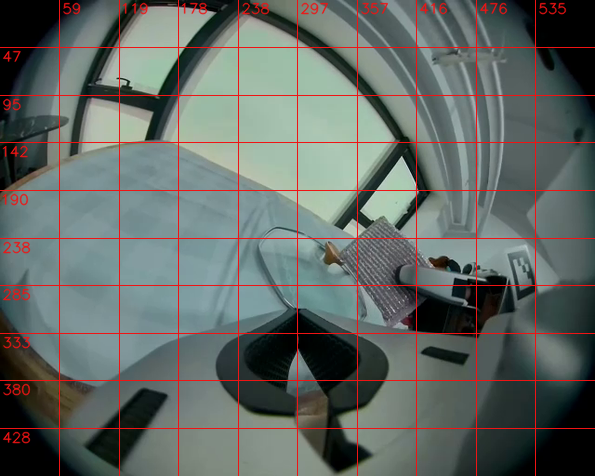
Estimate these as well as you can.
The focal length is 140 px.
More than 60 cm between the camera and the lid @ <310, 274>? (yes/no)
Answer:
no
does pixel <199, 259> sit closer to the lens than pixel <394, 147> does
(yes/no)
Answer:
yes
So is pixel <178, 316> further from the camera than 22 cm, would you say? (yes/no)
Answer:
no
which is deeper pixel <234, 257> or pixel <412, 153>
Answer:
pixel <412, 153>
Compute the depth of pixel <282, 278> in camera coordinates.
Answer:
about 24.5 cm
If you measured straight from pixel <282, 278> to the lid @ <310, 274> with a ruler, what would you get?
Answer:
about 8.7 cm
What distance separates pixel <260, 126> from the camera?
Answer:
about 77.6 cm
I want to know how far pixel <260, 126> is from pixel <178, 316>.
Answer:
about 108.0 cm
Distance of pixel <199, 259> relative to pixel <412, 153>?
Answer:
about 179.9 cm
